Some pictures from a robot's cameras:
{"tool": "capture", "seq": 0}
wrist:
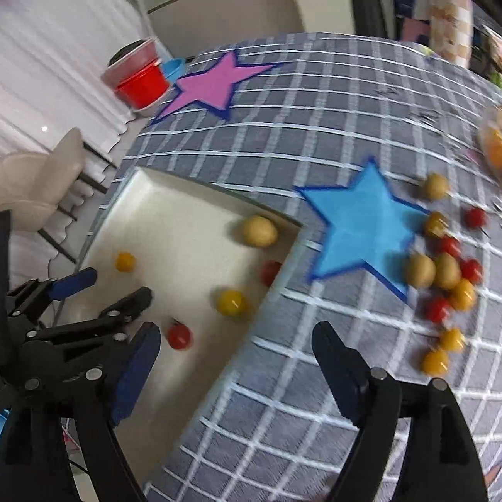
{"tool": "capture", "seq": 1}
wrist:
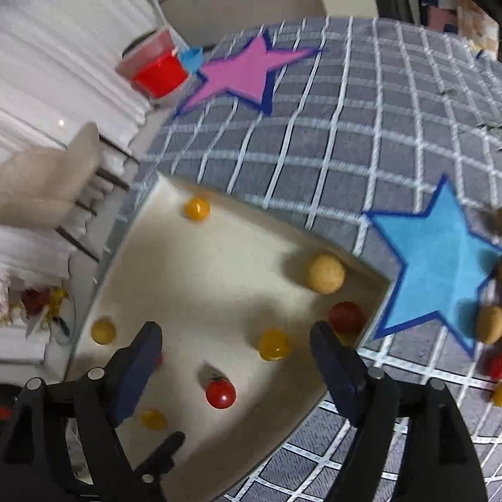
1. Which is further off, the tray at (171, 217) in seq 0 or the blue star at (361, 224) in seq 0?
The tray.
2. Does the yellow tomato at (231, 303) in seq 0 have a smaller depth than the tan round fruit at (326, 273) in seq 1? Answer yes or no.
No.
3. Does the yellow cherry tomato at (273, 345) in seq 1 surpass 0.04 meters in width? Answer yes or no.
No.
